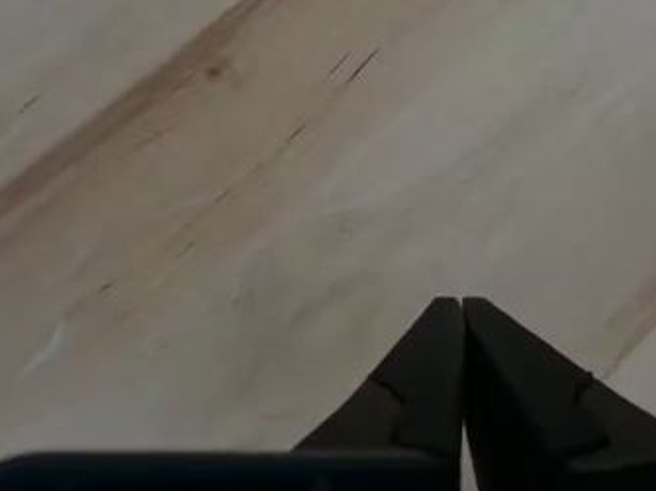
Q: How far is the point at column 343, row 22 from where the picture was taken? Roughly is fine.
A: 16 centimeters.
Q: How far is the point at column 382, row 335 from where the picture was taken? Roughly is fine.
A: 17 centimeters.
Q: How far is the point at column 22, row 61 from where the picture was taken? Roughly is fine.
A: 16 centimeters.
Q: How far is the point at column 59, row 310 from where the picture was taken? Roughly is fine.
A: 16 centimeters.
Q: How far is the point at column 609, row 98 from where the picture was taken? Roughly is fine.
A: 17 centimeters.
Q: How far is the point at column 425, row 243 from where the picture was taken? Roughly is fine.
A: 17 centimeters.
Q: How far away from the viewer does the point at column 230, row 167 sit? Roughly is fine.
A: 16 centimeters.
